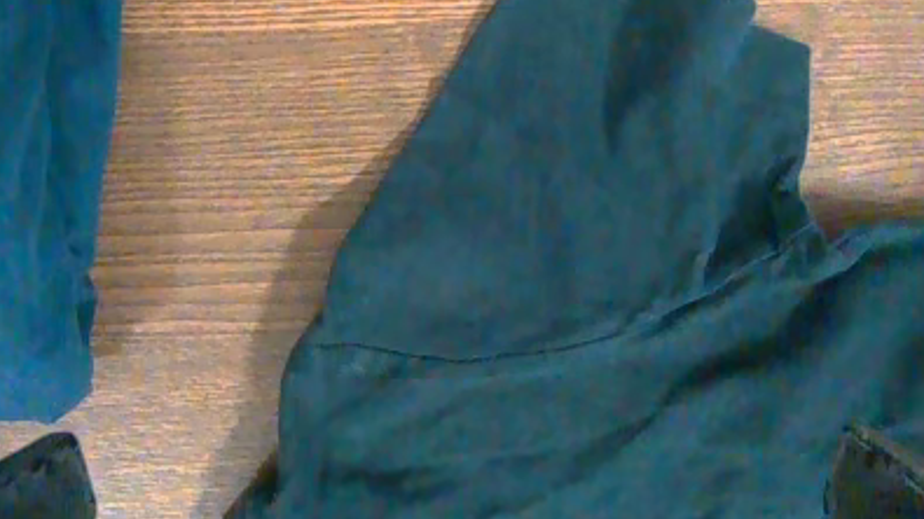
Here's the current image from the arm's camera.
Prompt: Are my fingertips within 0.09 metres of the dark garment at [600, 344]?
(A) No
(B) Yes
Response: (A) No

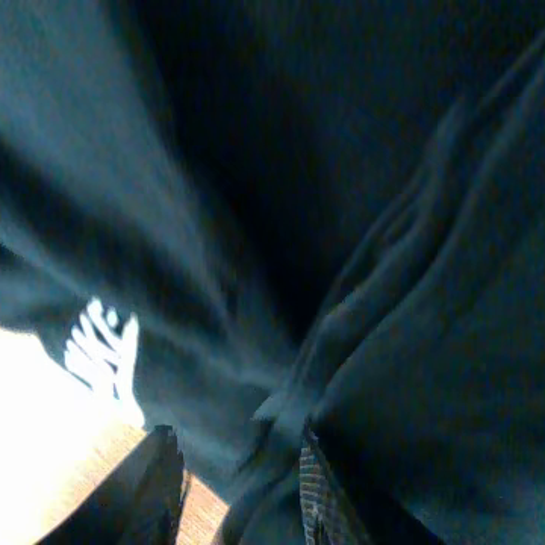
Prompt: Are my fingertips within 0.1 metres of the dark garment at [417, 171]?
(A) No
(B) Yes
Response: (B) Yes

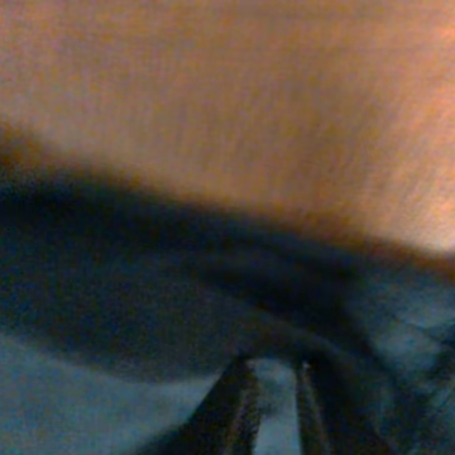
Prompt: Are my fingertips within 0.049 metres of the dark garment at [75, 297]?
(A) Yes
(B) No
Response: (B) No

